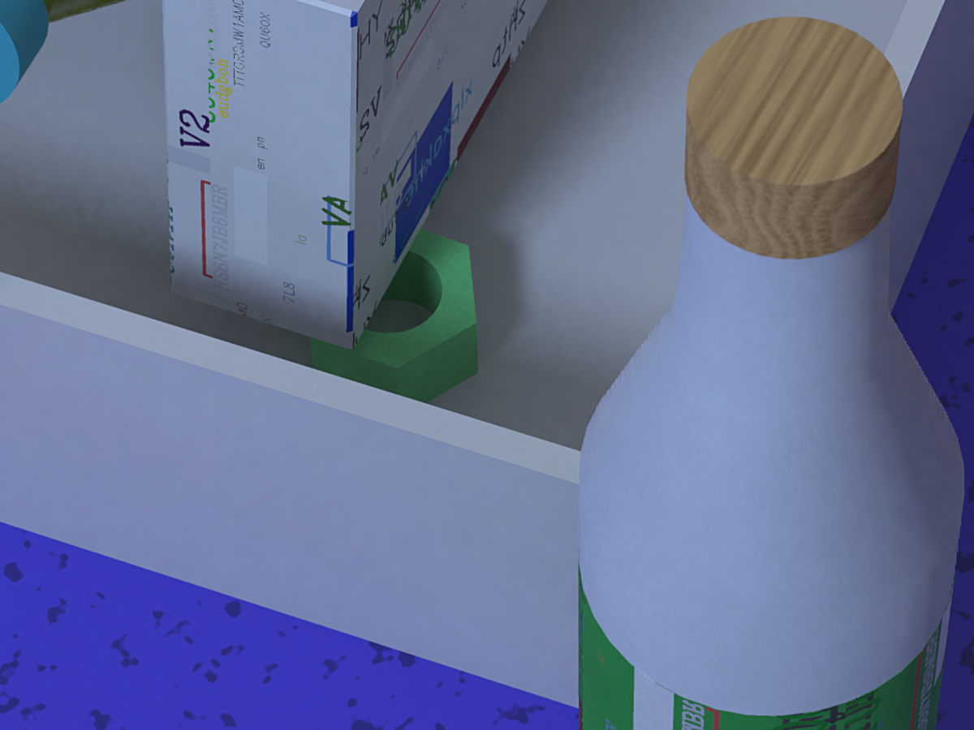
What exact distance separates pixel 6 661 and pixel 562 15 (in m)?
0.187

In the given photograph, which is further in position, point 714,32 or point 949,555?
point 714,32

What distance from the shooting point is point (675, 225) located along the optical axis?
35.35 inches

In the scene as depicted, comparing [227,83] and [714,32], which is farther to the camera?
[714,32]

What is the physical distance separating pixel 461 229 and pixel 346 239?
0.227ft

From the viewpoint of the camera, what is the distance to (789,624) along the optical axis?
682 millimetres

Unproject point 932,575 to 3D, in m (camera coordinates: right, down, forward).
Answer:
(0.068, 0.032, 0.691)

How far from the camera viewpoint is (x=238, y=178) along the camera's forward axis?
0.831 m

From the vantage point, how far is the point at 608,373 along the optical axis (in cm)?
87.7

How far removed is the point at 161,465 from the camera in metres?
0.824

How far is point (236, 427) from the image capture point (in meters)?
0.803

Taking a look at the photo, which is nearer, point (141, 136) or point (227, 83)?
point (227, 83)

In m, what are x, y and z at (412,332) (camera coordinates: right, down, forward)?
(-0.014, -0.006, 0.863)

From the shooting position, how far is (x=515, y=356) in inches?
34.65

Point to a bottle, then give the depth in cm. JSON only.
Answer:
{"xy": [773, 427], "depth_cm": 66.1}

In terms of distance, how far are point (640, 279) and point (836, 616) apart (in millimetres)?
216

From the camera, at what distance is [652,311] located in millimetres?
886

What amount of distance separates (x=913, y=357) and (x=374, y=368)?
7.73 inches
